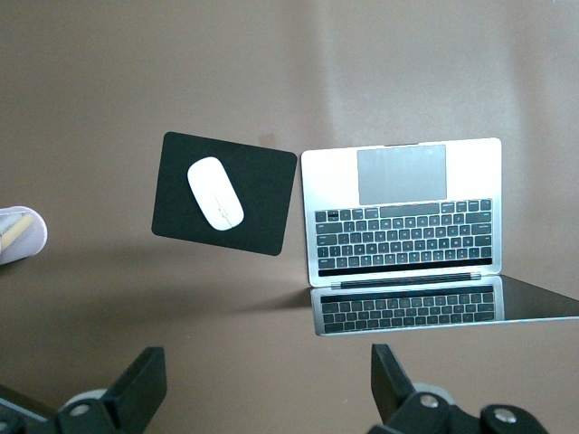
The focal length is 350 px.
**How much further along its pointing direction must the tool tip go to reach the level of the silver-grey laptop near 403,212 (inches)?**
14.8

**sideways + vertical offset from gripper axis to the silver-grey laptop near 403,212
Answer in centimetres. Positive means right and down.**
[17.9, -4.2]

